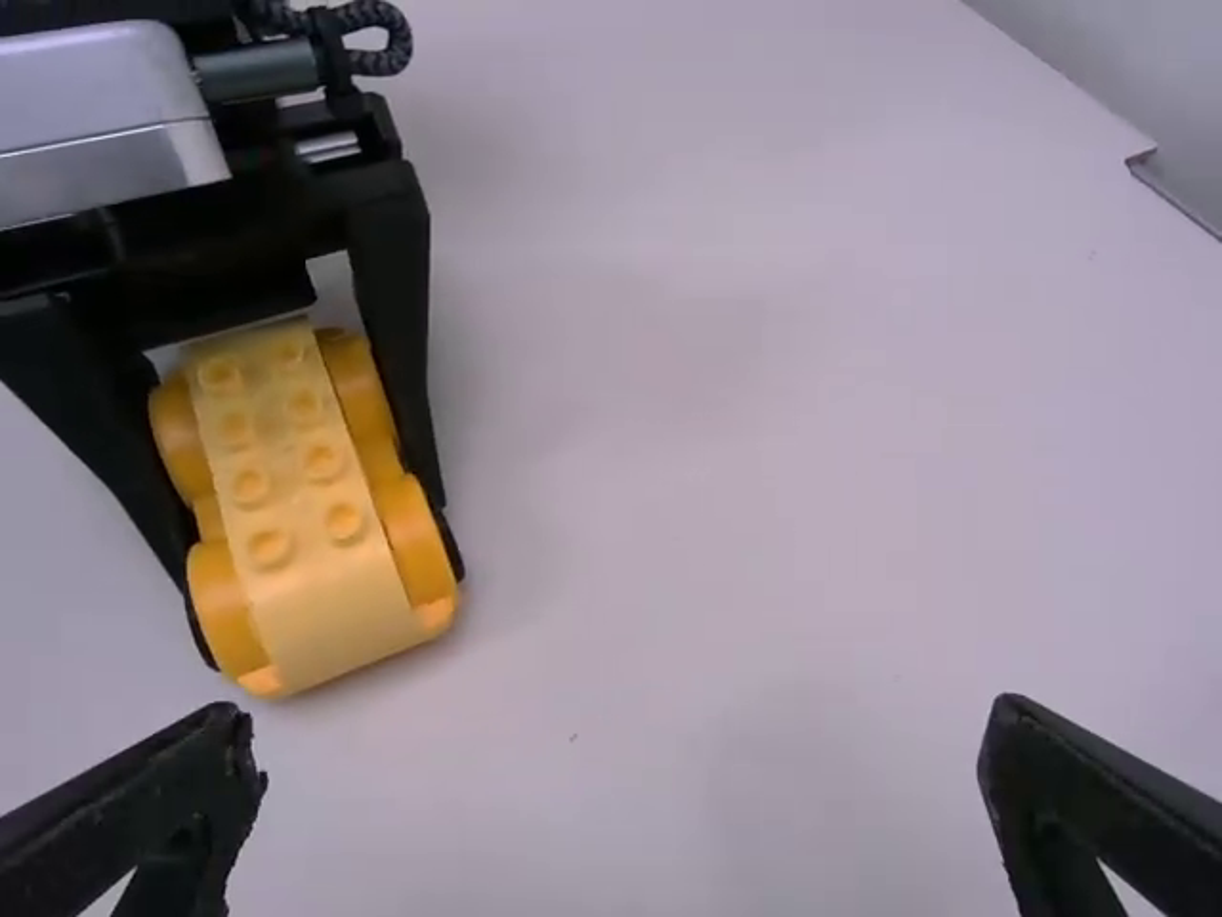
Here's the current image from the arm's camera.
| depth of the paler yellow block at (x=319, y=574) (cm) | 16 |
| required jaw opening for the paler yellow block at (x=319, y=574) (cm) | 5 |
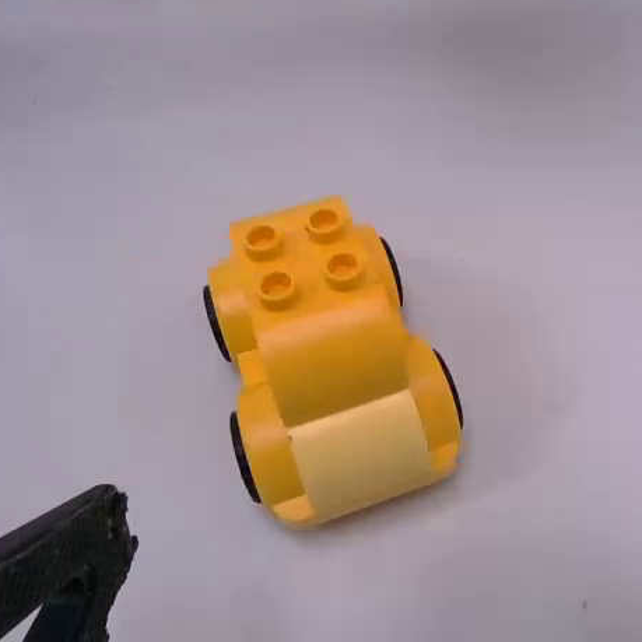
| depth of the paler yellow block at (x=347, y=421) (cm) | 13 |
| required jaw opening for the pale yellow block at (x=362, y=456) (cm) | 3 |
